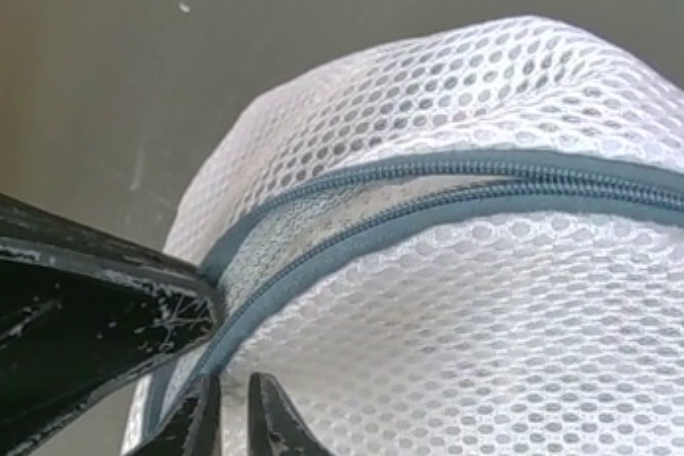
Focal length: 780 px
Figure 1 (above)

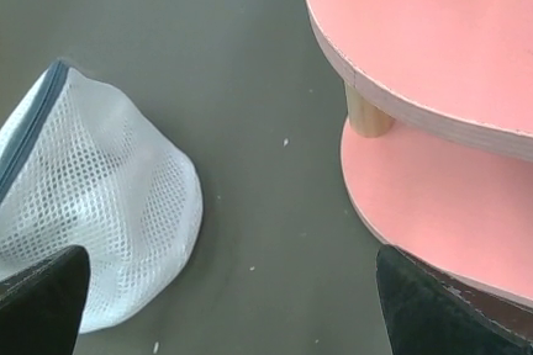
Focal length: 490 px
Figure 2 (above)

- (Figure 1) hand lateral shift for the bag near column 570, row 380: right: 7.1 cm
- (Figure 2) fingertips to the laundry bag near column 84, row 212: 17.2 cm
